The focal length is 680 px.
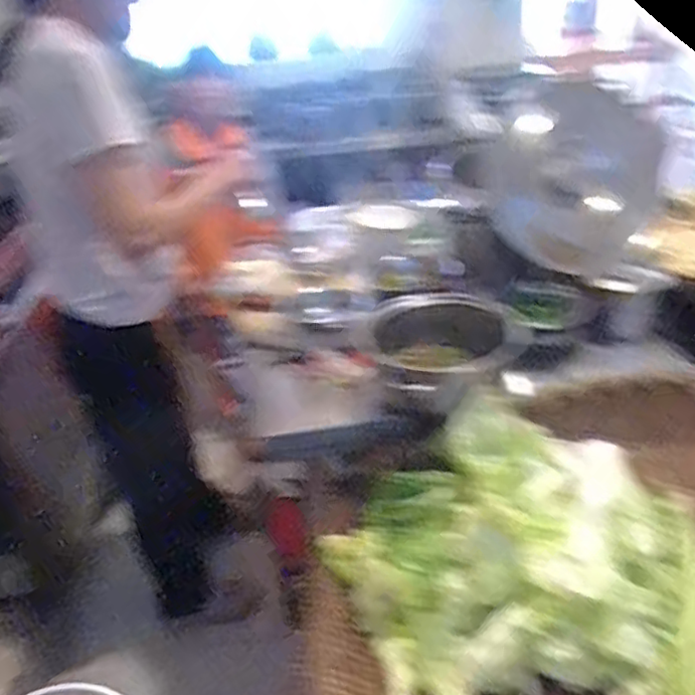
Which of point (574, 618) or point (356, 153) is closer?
point (574, 618)

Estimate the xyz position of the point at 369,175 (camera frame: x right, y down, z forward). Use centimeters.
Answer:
(7.2, -55.8, 221.9)

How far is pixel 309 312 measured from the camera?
1189 mm

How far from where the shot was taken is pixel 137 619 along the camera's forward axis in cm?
160.0

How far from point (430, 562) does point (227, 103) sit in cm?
149.1

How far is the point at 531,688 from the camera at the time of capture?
2.596 feet

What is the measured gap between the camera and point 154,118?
5.698 feet

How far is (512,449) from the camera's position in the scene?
35.98 inches

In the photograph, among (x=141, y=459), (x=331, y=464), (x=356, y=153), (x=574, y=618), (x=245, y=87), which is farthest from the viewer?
(x=356, y=153)

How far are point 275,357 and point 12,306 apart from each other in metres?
0.569

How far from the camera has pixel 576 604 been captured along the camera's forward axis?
2.580 feet

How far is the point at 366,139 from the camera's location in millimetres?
2203

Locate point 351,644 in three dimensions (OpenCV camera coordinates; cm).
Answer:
(0.5, 36.1, 82.7)

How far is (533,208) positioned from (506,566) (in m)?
0.645

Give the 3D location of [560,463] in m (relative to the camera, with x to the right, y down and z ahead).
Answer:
(0.286, 0.155, 0.914)

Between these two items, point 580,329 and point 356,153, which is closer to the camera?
point 580,329

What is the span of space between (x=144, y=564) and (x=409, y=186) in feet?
4.528

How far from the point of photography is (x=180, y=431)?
156.0 cm

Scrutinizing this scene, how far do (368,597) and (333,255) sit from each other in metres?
0.783

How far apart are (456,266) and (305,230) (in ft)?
1.300

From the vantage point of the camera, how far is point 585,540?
0.842 metres

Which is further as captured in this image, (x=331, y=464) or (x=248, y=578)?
(x=248, y=578)

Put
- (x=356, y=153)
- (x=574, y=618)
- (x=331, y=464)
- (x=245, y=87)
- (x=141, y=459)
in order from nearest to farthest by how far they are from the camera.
(x=574, y=618) → (x=331, y=464) → (x=141, y=459) → (x=245, y=87) → (x=356, y=153)
